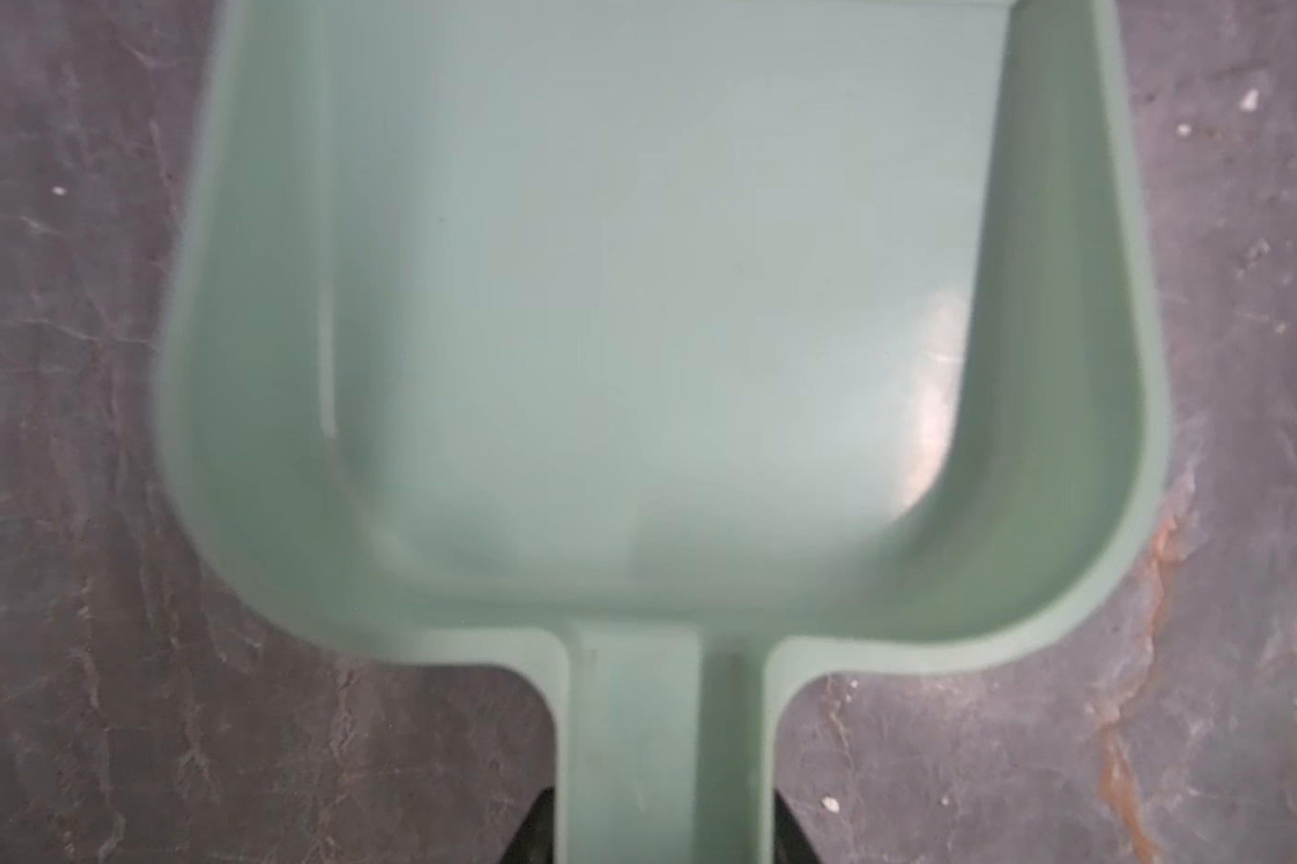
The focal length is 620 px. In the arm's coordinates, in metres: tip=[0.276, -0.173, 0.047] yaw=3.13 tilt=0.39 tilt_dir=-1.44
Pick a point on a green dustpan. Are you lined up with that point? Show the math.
Green dustpan: pixel (663, 361)
Going straight down, the gripper lands at: (655, 818)
Error right in the image ≈ -0.001 m
Error up in the image ≈ 0.066 m
Image right, in the arm's axes = (cos(yaw), sin(yaw)) = (cos(3.13), sin(3.13)) = (-1.000, 0.012)
Image up, in the arm's axes = (-sin(yaw), cos(yaw)) = (-0.012, -1.000)
Move = error right * image right + error up * image up = -0.001 * (-1.000, 0.012) + 0.066 * (-0.012, -1.000) = (0.000, -0.066) m
New position = tip + move = (0.276, -0.173) + (0.000, -0.066) = (0.276, -0.239) m
Distance to move = sqrt(0.000^2 + (-0.066)^2) = 0.066 m
Lined up (within 0.02 m)? 0.066 >= 0.02, so no
